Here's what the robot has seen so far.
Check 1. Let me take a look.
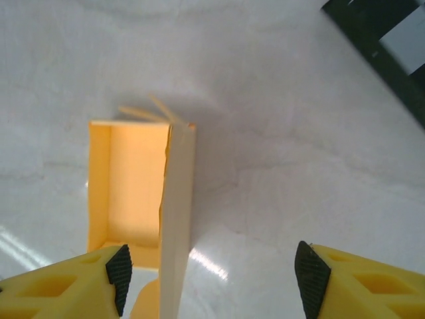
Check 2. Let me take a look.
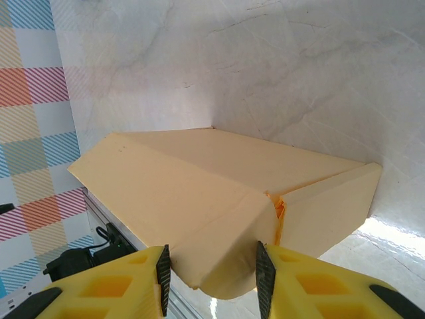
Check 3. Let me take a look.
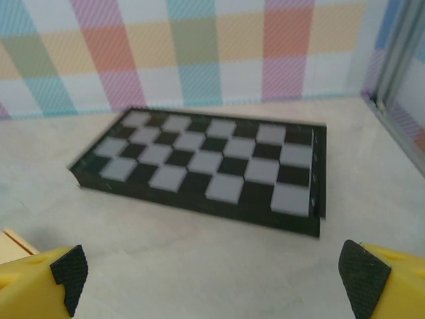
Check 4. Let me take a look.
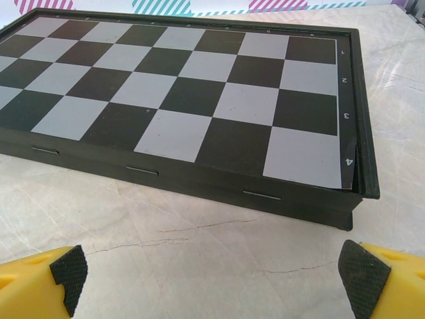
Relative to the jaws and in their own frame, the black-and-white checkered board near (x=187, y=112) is 2 centimetres left, 2 centimetres up and 11 centimetres forward.
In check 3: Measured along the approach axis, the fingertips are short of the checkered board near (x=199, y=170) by 25 centimetres.
